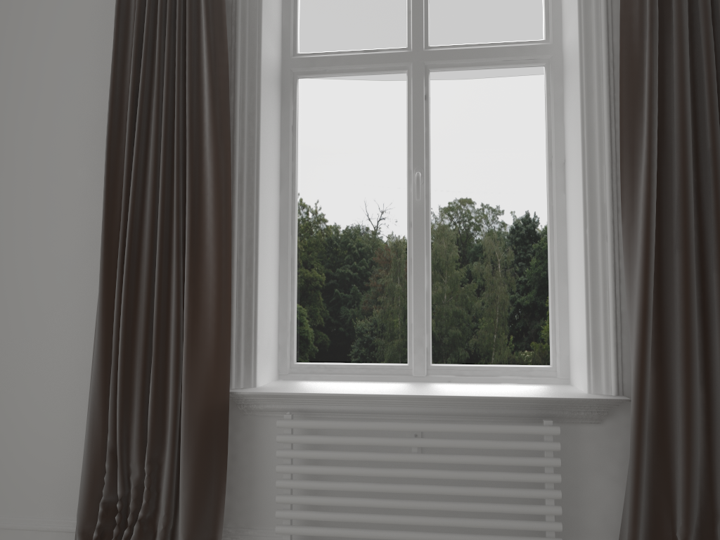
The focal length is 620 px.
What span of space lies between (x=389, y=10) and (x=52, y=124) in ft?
4.55

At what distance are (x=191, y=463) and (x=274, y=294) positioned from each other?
70cm

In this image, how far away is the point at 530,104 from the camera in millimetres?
2444

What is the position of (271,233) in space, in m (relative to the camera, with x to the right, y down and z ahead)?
(-0.34, -0.14, 2.38)

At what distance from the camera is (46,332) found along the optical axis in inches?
89.0

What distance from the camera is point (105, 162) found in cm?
214

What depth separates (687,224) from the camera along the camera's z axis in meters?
1.83

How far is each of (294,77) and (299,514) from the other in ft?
5.48

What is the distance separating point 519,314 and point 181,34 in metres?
1.59

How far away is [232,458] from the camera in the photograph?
213cm

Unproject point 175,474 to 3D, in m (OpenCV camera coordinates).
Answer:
(-0.59, 0.66, 2.01)

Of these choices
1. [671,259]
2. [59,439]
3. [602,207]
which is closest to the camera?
[671,259]

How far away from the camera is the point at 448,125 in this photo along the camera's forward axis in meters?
2.48

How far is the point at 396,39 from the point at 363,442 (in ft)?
5.23

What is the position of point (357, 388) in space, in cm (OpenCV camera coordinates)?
(-1, 41, 216)

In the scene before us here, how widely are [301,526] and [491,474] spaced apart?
62 centimetres

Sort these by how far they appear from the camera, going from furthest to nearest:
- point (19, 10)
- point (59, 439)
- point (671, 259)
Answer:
point (19, 10) > point (59, 439) > point (671, 259)

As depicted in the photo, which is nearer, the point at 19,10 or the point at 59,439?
the point at 59,439

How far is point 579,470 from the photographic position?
6.50 ft

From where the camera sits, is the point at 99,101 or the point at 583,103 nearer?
the point at 583,103

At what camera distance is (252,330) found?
7.17ft

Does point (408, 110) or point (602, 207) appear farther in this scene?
point (408, 110)

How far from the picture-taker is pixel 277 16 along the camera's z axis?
2.49 meters
